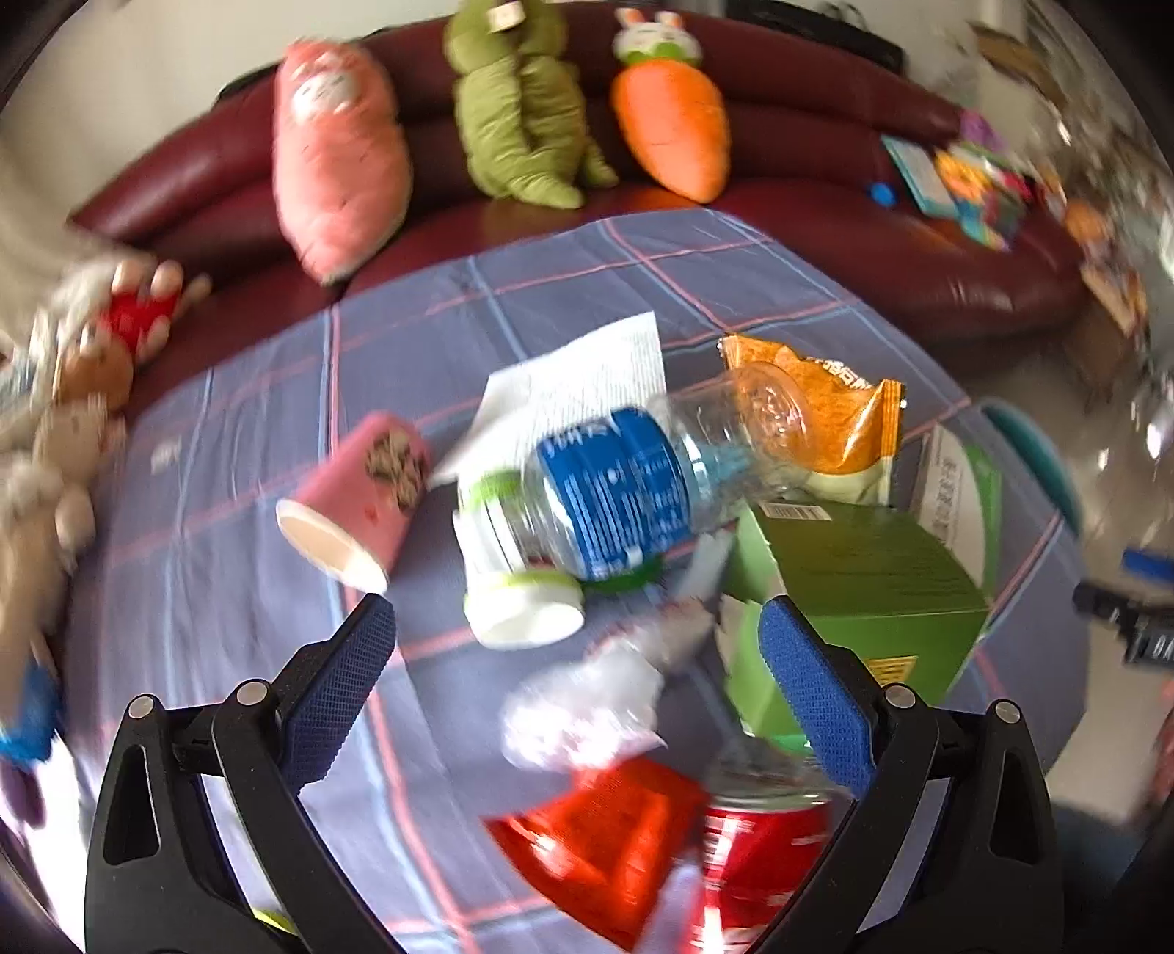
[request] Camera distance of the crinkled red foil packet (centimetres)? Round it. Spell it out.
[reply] Thirteen centimetres
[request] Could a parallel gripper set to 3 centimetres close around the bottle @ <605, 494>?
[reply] No
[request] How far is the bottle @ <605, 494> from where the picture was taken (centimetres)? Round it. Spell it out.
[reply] Sixteen centimetres
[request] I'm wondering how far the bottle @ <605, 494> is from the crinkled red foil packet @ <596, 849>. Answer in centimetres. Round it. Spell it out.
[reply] Fourteen centimetres
